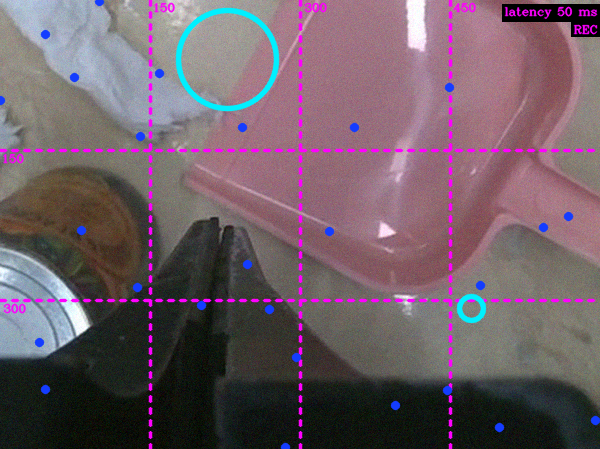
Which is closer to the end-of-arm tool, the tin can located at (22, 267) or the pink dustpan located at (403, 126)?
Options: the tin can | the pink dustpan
the tin can
